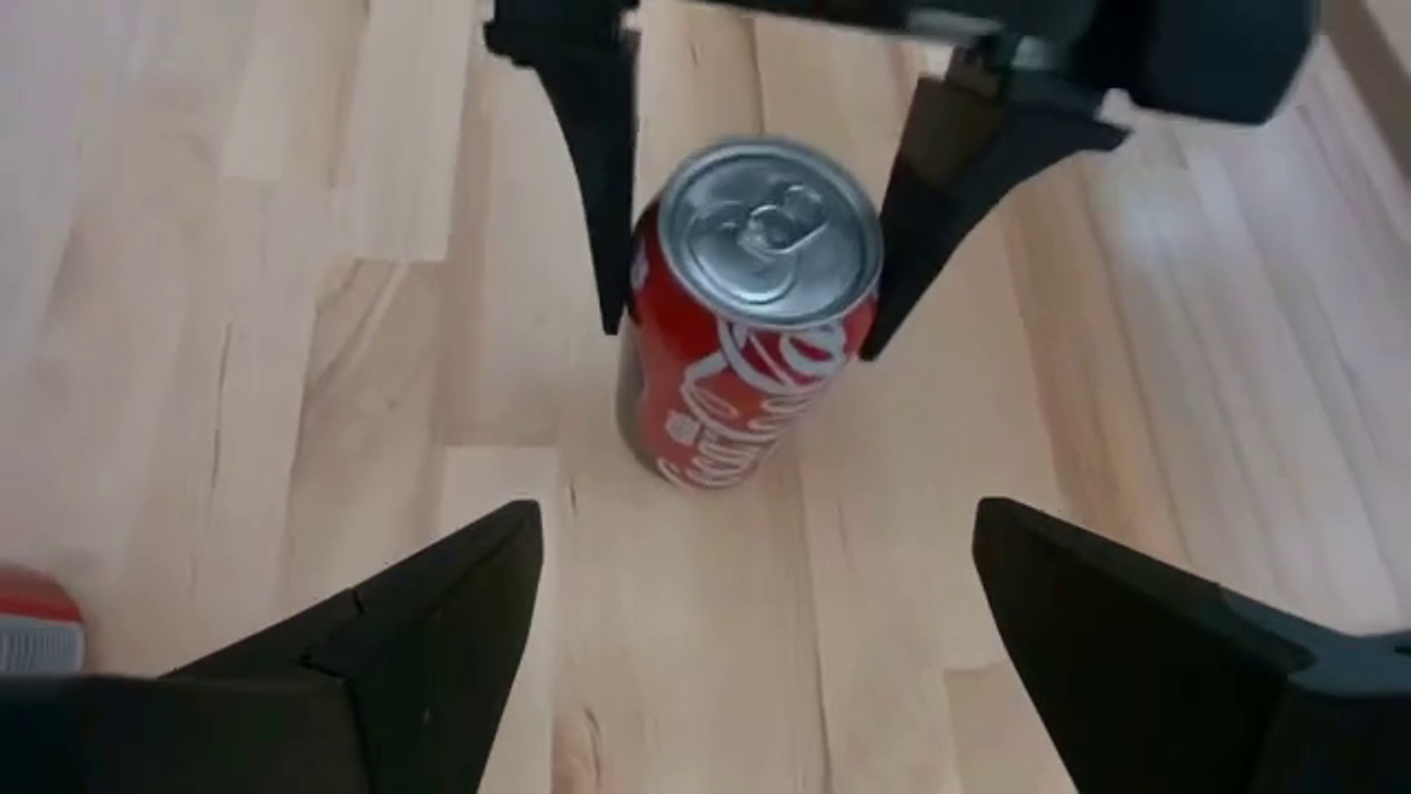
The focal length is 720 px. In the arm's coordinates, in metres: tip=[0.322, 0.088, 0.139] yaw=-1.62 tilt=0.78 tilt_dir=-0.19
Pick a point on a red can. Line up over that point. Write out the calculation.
Red can: at (750, 309)
Spot straight below the gripper: (670, 629)
Gap right in the picture: about 0.005 m
Gap up in the picture: about 0.055 m
Picture right, in the arm's axes = (cos(yaw), sin(yaw)) = (cos(-1.62), sin(-1.62)) = (-0.049, -0.999)
Picture up, in the arm's axes = (-sin(yaw), cos(yaw)) = (0.999, -0.049)
Move = gap right * picture right + gap up * picture up = 0.005 * (-0.049, -0.999) + 0.055 * (0.999, -0.049) = (0.055, -0.008) m
New position = tip + move = (0.322, 0.088) + (0.055, -0.008) = (0.377, 0.080) m
Length of the move = sqrt(0.055^2 + (-0.008)^2) = 0.056 m
Already lined up (within 0.02 m)? 0.056 >= 0.02, so no
